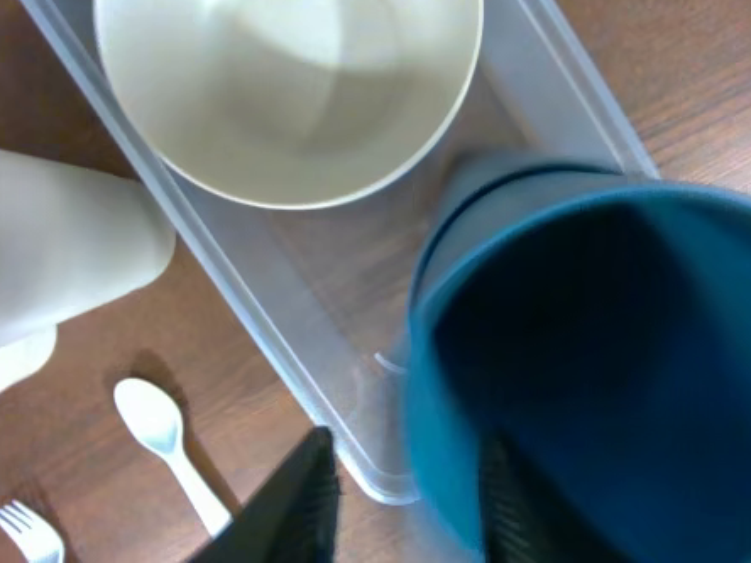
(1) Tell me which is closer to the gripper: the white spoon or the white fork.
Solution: the white spoon
